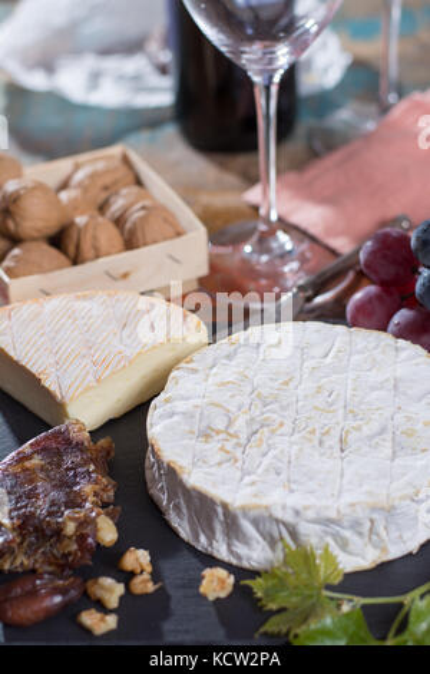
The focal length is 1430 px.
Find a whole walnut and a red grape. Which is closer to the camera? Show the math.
Whole walnut: pixel (102, 179), depth ≈ 75.9 cm
Red grape: pixel (373, 307), depth ≈ 66.9 cm
Comparison: 66.9 < 75.9
Closer to the camera: red grape
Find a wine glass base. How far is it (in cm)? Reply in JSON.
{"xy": [261, 267], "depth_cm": 74.8}
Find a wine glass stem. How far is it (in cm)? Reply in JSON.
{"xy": [267, 148], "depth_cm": 73.0}
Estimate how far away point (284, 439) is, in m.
0.584
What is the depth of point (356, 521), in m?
0.555
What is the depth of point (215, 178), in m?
0.846
